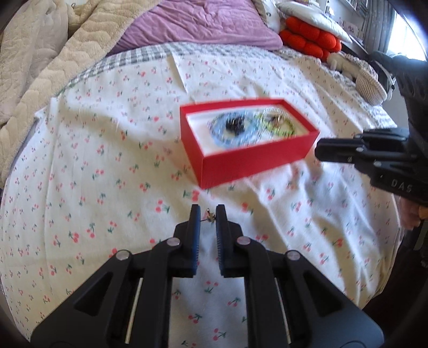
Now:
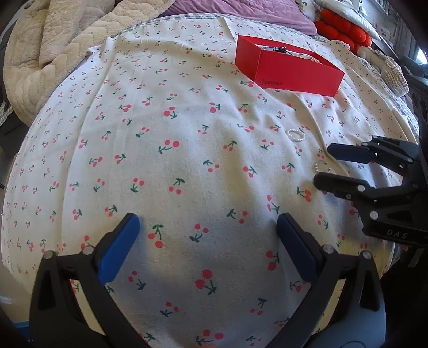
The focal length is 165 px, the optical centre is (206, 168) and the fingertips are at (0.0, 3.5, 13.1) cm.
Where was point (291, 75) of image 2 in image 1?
[248, 162]
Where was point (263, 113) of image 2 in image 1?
[210, 238]
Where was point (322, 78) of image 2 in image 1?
[288, 149]
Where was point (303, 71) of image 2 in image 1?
[263, 153]
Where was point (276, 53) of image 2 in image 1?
[223, 152]
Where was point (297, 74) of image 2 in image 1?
[256, 158]
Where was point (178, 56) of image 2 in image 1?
[115, 142]
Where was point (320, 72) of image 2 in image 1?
[285, 146]
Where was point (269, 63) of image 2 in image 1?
[215, 164]
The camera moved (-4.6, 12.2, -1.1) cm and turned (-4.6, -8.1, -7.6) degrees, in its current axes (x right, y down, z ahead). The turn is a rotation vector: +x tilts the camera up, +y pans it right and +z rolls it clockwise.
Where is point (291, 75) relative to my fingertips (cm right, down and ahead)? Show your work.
Match in image 1: (248, 162)
Lens distortion: too large to triangulate
Depth ≈ 18.3 cm
Right of the camera ≈ 11.9 cm
Down from the camera ≈ -13.2 cm
From the fingertips = (right, down, depth) - fingertips = (11.9, -13.2, 18.3) - (0.0, 3.5, 13.1) = (11.9, -16.7, 5.2) cm
Is that point where the fingertips would close? no
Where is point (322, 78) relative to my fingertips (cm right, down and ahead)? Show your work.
Match in image 1: (288, 149)
Lens distortion: too large to triangulate
Depth ≈ 18.4 cm
Right of the camera ≈ 18.3 cm
Down from the camera ≈ -14.3 cm
From the fingertips = (right, down, depth) - fingertips = (18.3, -14.3, 18.4) - (0.0, 3.5, 13.1) = (18.3, -17.8, 5.3) cm
Is that point where the fingertips would close? no
